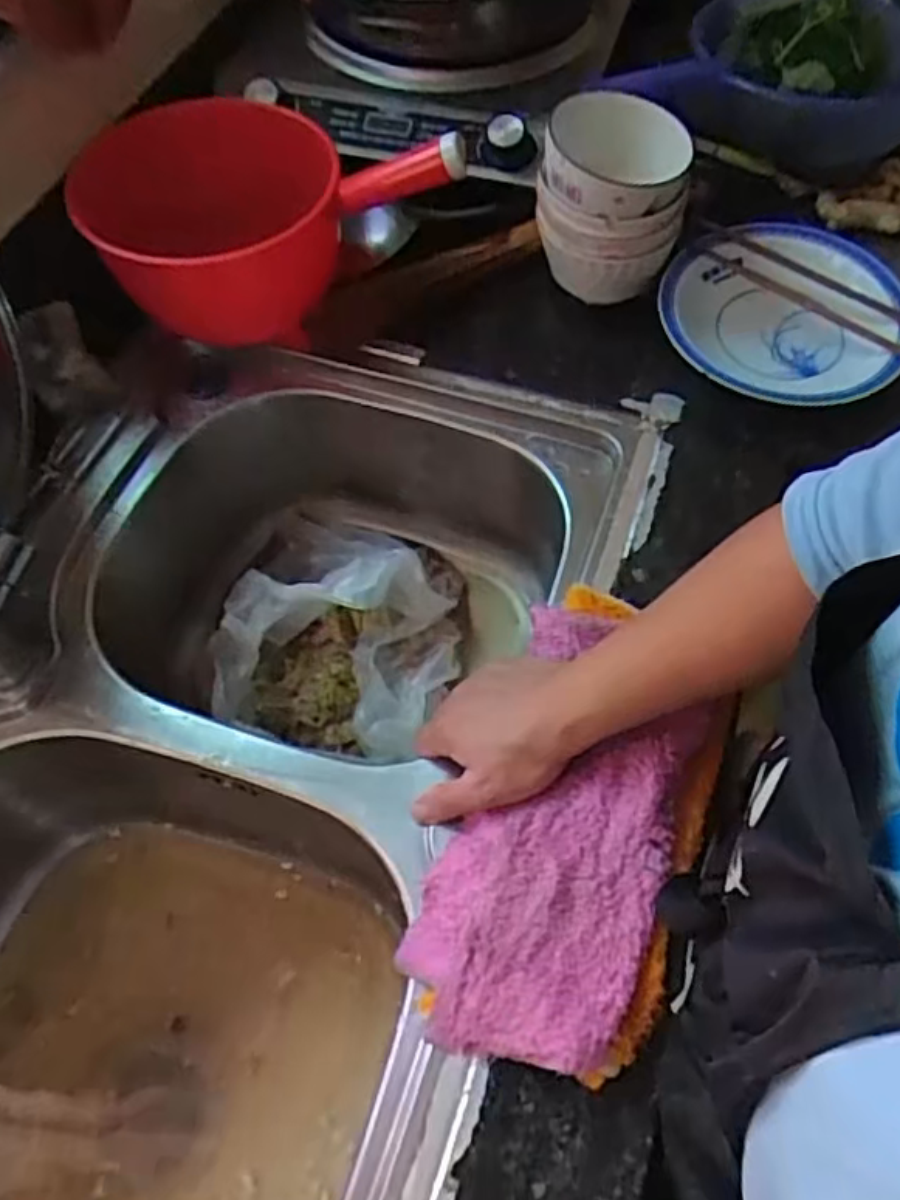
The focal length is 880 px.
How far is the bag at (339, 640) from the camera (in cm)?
72.8
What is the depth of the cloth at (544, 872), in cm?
51.3
